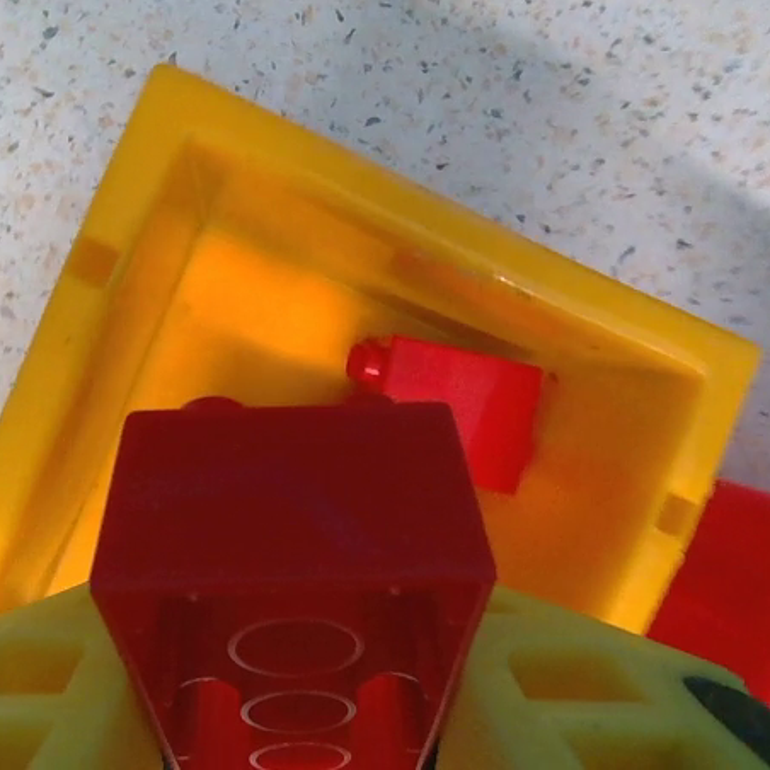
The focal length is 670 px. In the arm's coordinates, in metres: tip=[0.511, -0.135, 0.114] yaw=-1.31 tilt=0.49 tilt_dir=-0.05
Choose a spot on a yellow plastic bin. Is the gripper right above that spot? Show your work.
Yellow plastic bin: at (94, 362)
Where the gripper would land: (298, 603)
Error right in the image: about -0.031 m
Error up in the image: about 0.033 m
Image right, in the arm's axes = (cos(yaw), sin(yaw)) = (cos(-1.31), sin(-1.31)) = (0.258, -0.966)
Image up, in the arm's axes = (-sin(yaw), cos(yaw)) = (0.966, 0.258)
Move = error right * image right + error up * image up = -0.031 * (0.258, -0.966) + 0.033 * (0.966, 0.258) = (0.024, 0.038) m
Target = tip + move = (0.511, -0.135) + (0.024, 0.038) = (0.535, -0.097) m
Length of the move = sqrt(0.024^2 + 0.038^2) = 0.045 m
Lined up (within 0.02 m)? 0.045 >= 0.02, so no
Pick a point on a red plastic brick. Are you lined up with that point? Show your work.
Red plastic brick: at (290, 498)
Where the gripper would land: (298, 603)
Error right in the image: about -0.006 m
Error up in the image: about 0.021 m
Image right, in the arm's axes = (cos(yaw), sin(yaw)) = (cos(-1.31), sin(-1.31)) = (0.258, -0.966)
Image up, in the arm's axes = (-sin(yaw), cos(yaw)) = (0.966, 0.258)
Move = error right * image right + error up * image up = -0.006 * (0.258, -0.966) + 0.021 * (0.966, 0.258) = (0.019, 0.011) m
Target = tip + move = (0.511, -0.135) + (0.019, 0.011) = (0.530, -0.124) m
Length of the move = sqrt(0.019^2 + 0.011^2) = 0.022 m
Lined up (within 0.02 m)? 0.022 >= 0.02, so no
